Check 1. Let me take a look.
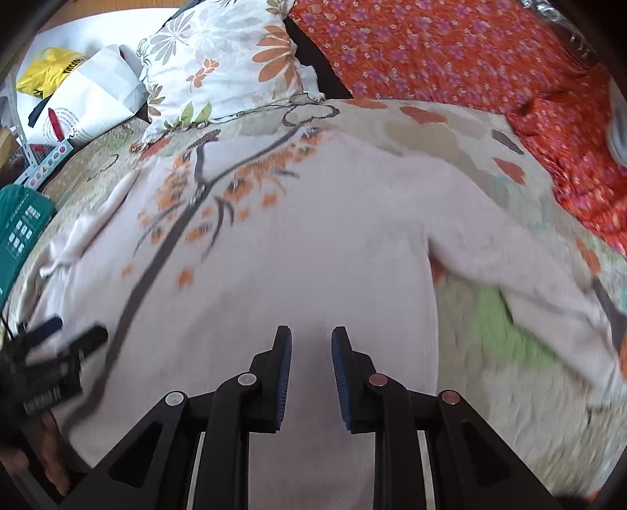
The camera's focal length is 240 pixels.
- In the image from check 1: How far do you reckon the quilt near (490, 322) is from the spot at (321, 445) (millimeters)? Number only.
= 135
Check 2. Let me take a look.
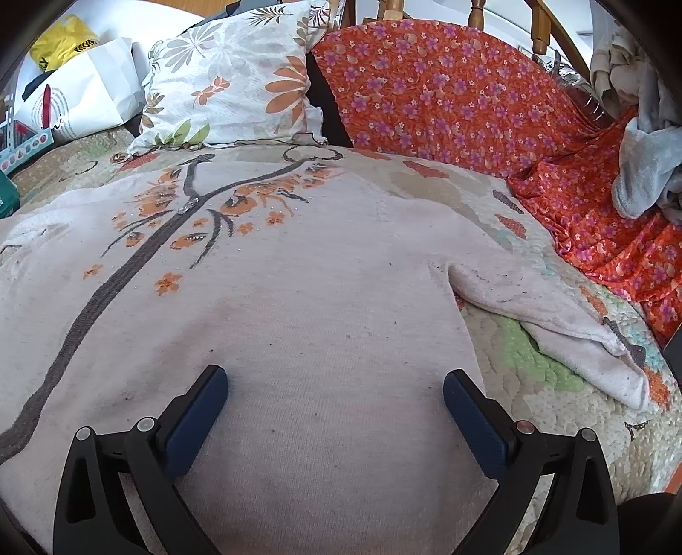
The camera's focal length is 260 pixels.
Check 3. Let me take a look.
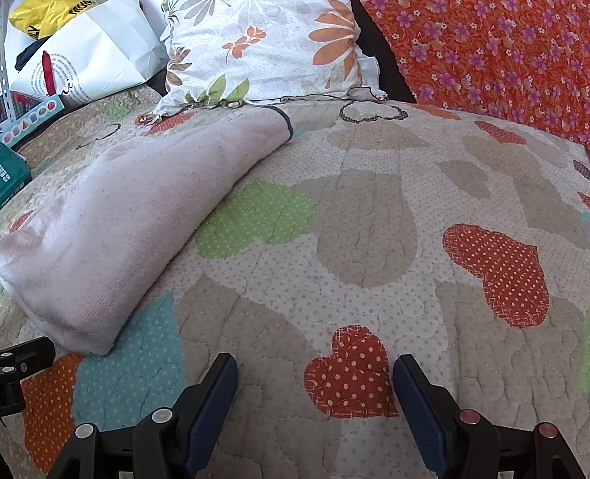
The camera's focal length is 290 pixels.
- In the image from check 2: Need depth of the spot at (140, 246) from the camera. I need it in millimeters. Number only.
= 163
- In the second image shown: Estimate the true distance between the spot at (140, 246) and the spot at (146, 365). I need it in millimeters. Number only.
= 118
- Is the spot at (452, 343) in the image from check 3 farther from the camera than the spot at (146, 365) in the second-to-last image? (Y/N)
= Y
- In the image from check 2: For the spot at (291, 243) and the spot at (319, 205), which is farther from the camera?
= spot at (319, 205)
